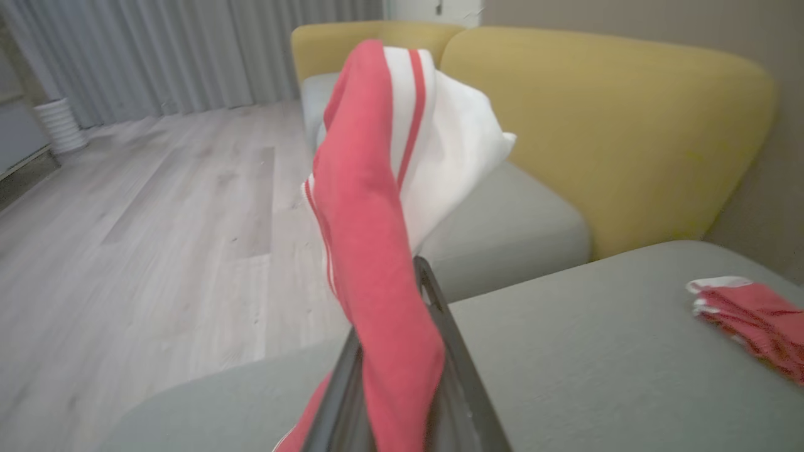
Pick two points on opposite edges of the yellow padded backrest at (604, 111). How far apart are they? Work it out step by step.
Physical size ≈ 47.4 cm
Edge pixels: (589, 225), (614, 37)
Size in the image = √((614 − 589)² + (225 − 37)²) = 190 px
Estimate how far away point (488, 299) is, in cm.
51.0
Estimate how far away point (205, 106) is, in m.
3.058
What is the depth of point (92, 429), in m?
0.678
